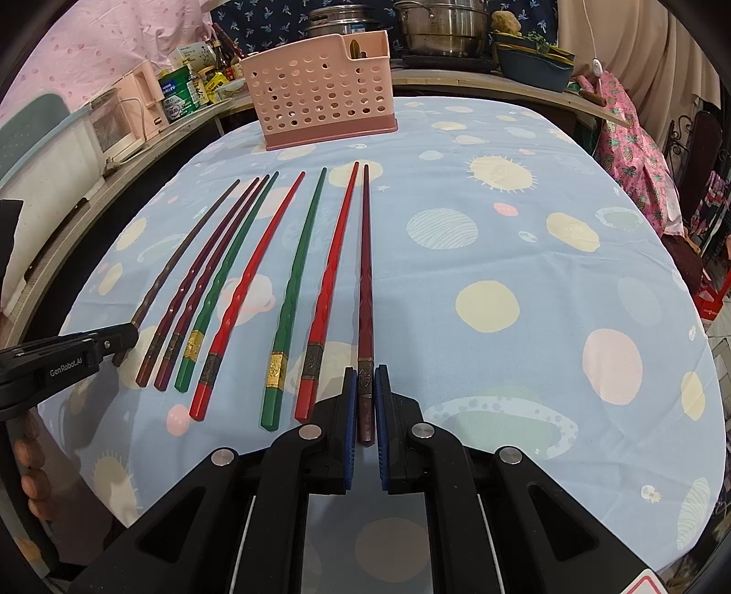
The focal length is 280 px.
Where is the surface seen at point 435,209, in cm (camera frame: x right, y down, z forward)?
(5.1, -7.4, 20.0)

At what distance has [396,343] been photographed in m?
0.140

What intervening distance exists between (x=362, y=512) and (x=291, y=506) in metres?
0.064

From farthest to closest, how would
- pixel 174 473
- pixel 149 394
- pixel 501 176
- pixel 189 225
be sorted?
pixel 189 225, pixel 501 176, pixel 149 394, pixel 174 473

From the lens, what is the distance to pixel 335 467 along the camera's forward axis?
64 mm

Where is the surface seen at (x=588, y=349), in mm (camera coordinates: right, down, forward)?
(119, 23, 117)

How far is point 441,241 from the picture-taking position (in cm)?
17.8

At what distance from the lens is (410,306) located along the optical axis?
0.152 metres

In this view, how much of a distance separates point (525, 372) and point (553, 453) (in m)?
0.043

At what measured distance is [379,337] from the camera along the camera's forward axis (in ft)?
0.470

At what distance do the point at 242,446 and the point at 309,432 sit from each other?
7.1cm

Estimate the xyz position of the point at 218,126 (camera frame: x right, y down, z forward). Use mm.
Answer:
(-406, -492, 575)

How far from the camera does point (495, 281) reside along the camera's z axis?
15.3 centimetres

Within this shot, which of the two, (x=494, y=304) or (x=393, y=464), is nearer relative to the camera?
(x=393, y=464)

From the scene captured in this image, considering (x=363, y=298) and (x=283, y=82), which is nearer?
(x=363, y=298)

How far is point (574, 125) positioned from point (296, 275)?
89.8 centimetres

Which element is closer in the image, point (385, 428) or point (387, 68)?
point (385, 428)

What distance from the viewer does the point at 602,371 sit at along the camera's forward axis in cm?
10.8

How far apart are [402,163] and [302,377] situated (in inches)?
8.70

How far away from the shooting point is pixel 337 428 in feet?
0.256

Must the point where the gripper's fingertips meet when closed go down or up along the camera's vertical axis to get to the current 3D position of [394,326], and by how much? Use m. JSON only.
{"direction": "up", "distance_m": 0.027}

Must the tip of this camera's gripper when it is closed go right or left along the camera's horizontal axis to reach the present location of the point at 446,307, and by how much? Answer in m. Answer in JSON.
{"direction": "right", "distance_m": 0.041}

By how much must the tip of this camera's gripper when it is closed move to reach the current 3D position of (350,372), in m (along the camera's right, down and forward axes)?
(-0.008, -0.010, -0.015)

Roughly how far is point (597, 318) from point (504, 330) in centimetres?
6.6

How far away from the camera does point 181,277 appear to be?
20.0 cm

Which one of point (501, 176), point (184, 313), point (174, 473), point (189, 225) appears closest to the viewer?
point (174, 473)

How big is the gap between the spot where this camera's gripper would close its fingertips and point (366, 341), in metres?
0.023
